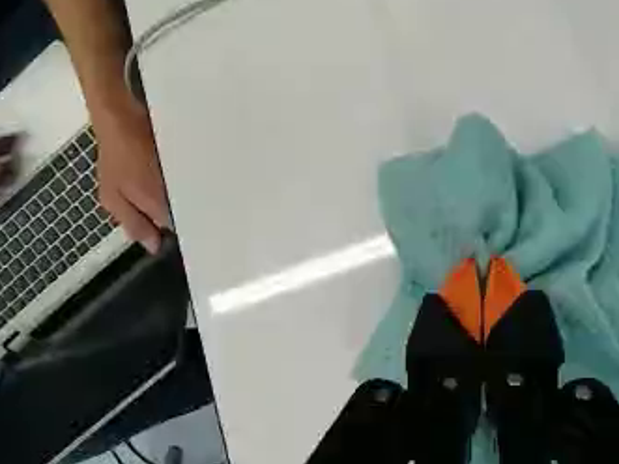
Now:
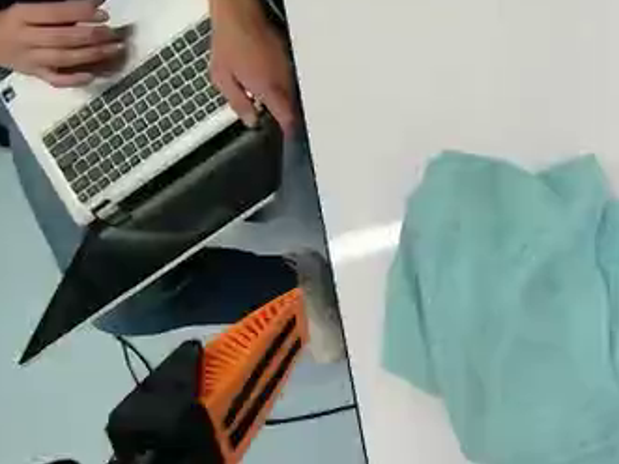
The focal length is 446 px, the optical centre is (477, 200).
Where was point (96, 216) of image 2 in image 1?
[8, 349]
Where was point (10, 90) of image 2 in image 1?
out of view
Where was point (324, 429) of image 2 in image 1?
out of view
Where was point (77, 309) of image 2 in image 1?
out of view
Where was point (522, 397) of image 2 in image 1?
out of view
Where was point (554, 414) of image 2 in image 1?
out of view
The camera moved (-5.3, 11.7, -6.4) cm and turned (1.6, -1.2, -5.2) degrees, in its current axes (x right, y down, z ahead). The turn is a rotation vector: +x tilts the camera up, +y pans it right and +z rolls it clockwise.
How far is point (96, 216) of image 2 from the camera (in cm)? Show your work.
Same point in image 1: (8, 349)
Lens distortion: too large to triangulate
Estimated depth ≈ 56.5 cm
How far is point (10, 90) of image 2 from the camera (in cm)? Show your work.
Same point in image 1: out of view, so can't triangulate
Estimated depth ≈ 56.7 cm
